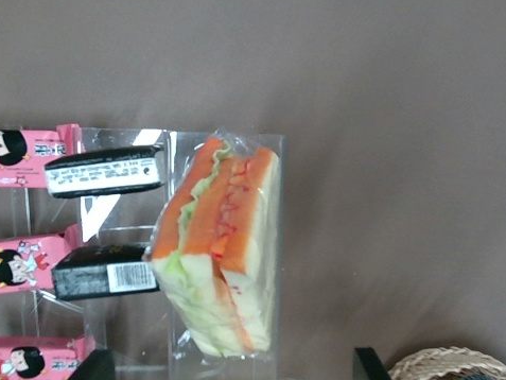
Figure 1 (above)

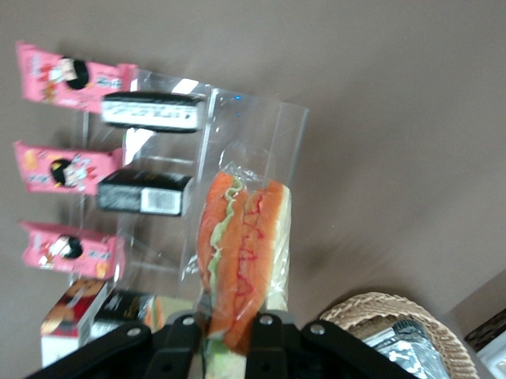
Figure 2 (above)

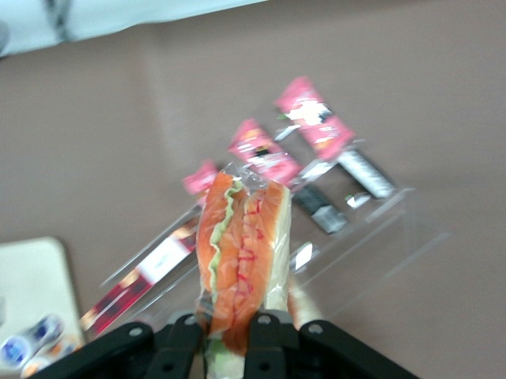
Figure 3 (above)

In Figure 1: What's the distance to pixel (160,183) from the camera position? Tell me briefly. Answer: 28.3 centimeters or so.
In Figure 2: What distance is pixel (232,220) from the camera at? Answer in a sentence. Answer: I'd say 13.8 centimeters.
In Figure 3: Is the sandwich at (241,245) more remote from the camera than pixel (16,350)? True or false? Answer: false
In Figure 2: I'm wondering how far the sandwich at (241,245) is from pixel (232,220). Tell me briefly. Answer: About 1.3 centimeters apart.
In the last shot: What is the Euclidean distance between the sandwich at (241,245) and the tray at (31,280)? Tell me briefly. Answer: Looks like 69.6 centimeters.
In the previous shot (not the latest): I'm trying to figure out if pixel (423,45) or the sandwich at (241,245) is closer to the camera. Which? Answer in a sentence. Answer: The sandwich at (241,245) is nearer.
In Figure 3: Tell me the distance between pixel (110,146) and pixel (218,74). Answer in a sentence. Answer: It's about 24.6 centimeters.
